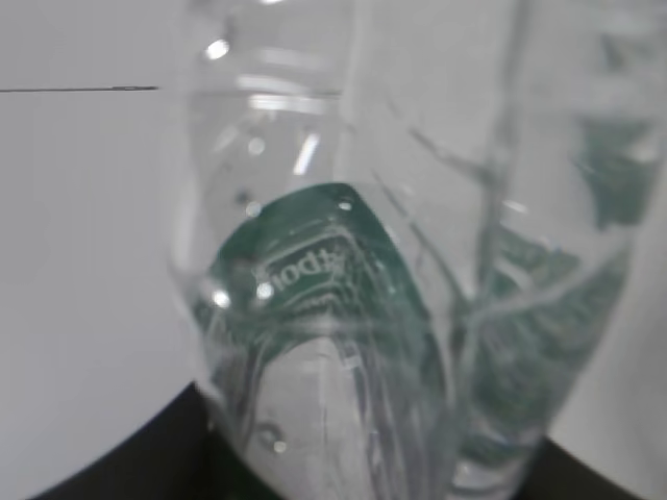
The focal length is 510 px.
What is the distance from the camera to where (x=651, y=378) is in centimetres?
20.0

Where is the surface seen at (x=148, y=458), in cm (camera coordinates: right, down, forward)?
(-2.6, 3.2, 7.3)

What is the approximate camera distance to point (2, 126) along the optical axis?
37.6cm

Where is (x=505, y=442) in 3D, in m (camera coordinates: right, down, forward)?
(0.027, 0.032, 0.080)

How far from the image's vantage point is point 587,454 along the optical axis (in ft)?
0.791

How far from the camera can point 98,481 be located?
0.067 m

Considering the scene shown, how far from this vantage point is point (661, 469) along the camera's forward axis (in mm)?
197

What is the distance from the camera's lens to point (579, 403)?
0.246m

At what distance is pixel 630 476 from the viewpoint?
0.702 feet

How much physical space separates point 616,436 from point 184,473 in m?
0.215

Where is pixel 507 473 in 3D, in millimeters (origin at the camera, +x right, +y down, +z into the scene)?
(24, 33, 72)

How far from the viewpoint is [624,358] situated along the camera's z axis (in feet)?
0.705

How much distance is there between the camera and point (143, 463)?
0.072 metres

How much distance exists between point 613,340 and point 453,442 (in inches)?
6.73
